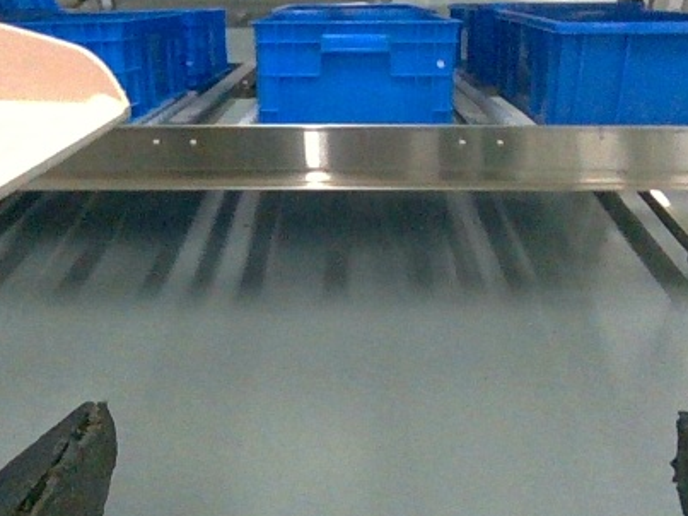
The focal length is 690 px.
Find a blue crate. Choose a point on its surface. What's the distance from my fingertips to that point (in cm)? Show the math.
Where the fingertips would meet: at (388, 438), depth ≈ 10.1 cm
Blue crate: at (337, 64), depth ≈ 107.3 cm
Ahead = object depth − fingertip depth = 107.3 − 10.1 = 97.2 cm
Right of the fingertips ≈ 0.7 cm
Down from the fingertips ≈ -36.5 cm
Total distance = √(ahead² + right² + down²) = √(97.2² + 0.7² + (-36.5)²) = 103.8 cm
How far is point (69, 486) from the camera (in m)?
0.08
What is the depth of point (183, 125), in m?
1.06
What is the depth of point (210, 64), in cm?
164.2
